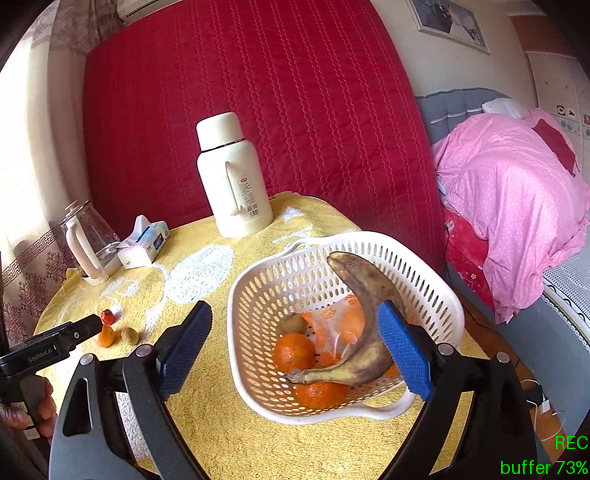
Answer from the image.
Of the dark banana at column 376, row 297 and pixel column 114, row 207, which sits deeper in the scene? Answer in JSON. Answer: {"value": "pixel column 114, row 207"}
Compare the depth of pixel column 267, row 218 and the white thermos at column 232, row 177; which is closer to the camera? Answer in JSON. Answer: {"value": "white thermos at column 232, row 177"}
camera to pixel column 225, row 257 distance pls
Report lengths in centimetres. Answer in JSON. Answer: {"value_cm": 38.0}
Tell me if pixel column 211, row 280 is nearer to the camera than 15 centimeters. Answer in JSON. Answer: {"value": false}
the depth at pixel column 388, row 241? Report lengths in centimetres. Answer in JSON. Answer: {"value_cm": 21.1}
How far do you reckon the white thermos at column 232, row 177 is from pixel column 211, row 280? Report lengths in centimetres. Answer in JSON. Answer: {"value_cm": 18.8}
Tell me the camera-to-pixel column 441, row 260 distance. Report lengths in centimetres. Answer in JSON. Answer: {"value_cm": 104.7}
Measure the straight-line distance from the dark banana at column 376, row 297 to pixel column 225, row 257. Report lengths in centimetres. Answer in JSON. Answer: {"value_cm": 28.6}
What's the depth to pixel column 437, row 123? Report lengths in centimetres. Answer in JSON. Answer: {"value_cm": 104.8}
